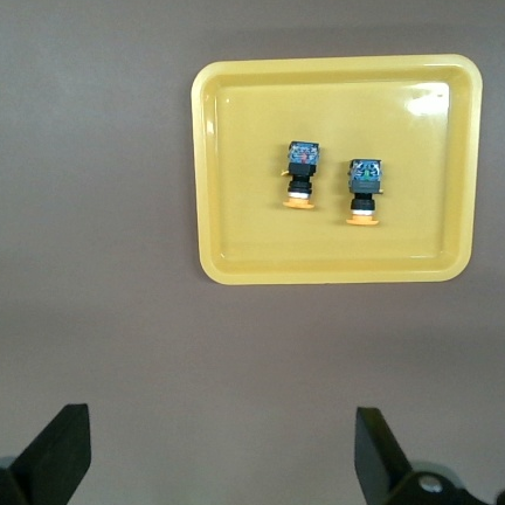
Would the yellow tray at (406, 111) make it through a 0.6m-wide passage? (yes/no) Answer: yes
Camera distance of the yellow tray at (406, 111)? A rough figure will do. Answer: 0.54m
